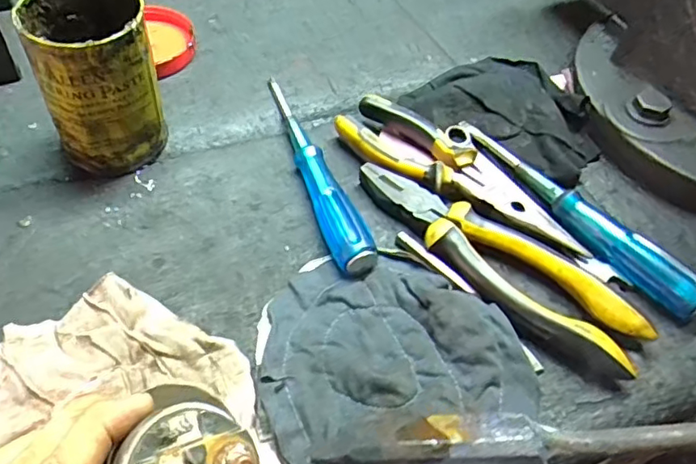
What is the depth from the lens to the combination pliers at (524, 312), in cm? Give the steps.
Edge pixels: (360, 170), (655, 338)
Actual size across the view ≈ 21.8 cm
Size in the image = √((655 − 360)² + (338 − 170)²) = 339 px
Focal length ≈ 560 px
Depth = focal length × actual size ÷ size in the image = 560 × 21.8 ÷ 339 = 36.0 cm
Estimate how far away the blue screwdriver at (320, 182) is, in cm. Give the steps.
Edge pixels: (273, 79), (359, 277)
Actual size across the view ≈ 15.7 cm
Size in the image = √((359 − 273)² + (277 − 79)²) = 216 px
Depth = focal length × actual size ÷ size in the image = 560 × 15.7 ÷ 216 = 40.7 cm
